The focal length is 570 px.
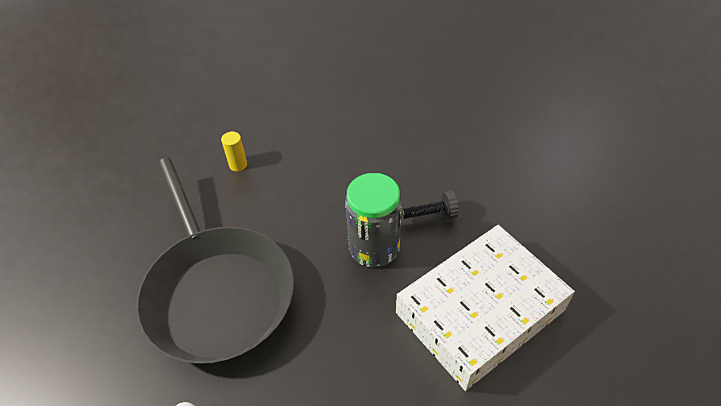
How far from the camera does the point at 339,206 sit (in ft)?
3.370

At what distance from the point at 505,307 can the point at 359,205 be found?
0.852 ft

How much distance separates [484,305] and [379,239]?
18.4 cm

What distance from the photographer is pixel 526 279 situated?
0.853m

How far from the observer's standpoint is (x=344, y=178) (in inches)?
42.14

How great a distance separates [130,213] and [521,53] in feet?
2.964

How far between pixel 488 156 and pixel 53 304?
2.638 feet

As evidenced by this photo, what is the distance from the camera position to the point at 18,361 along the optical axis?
0.855 m

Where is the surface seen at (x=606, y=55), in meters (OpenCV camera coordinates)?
(0.557, -0.334, 1.285)

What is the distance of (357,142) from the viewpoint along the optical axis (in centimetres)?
112.9

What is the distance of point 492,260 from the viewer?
0.875 meters

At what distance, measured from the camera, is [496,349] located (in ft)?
2.570

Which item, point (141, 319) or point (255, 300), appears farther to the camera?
point (255, 300)

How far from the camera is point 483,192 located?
1038 mm

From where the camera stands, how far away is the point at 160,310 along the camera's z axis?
0.894 metres

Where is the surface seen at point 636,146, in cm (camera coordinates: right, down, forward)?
(53.6, -11.0, 110.2)

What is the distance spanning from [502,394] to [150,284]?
0.558 meters

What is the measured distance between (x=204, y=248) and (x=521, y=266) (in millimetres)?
516

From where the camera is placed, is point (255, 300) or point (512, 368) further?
point (255, 300)

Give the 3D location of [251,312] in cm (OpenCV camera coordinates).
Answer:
(-17.1, 17.1, 89.2)
